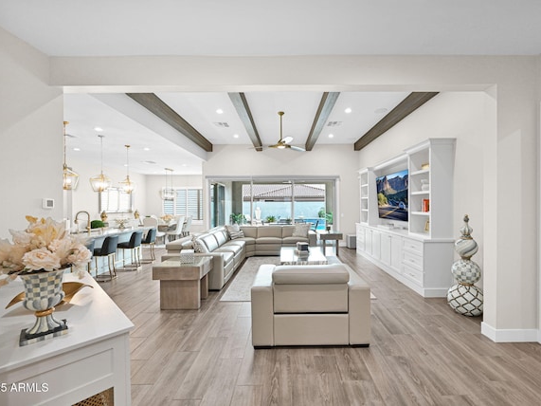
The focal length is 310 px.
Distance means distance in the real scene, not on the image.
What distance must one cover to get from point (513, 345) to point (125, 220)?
30.2 feet

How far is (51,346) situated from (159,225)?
32.3ft

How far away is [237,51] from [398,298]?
3.82 m

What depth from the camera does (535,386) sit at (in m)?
2.29

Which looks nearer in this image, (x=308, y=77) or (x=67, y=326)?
(x=67, y=326)

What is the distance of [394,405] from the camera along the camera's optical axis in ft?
6.97

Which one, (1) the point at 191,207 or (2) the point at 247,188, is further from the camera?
(1) the point at 191,207

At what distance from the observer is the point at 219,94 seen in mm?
4987

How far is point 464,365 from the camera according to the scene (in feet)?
8.54

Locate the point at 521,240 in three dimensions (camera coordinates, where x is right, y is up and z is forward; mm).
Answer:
(2485, -370, 3002)

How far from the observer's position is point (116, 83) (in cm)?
315

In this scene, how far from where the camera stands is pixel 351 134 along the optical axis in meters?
8.04

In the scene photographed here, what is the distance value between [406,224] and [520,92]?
339 cm

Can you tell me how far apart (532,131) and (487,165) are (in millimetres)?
493

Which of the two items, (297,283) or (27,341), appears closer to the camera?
(27,341)

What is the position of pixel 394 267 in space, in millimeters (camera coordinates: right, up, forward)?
(2242, -1170, 5567)

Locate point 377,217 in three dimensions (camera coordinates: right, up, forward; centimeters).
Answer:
(255, -35, 734)

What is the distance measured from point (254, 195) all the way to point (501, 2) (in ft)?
25.8

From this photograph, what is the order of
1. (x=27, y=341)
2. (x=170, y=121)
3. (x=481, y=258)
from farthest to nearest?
(x=170, y=121) > (x=481, y=258) > (x=27, y=341)

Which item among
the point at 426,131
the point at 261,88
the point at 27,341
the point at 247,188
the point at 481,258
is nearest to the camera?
the point at 27,341

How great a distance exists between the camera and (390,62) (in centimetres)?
309

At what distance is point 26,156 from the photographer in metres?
2.86

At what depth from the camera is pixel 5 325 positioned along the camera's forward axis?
1601 mm
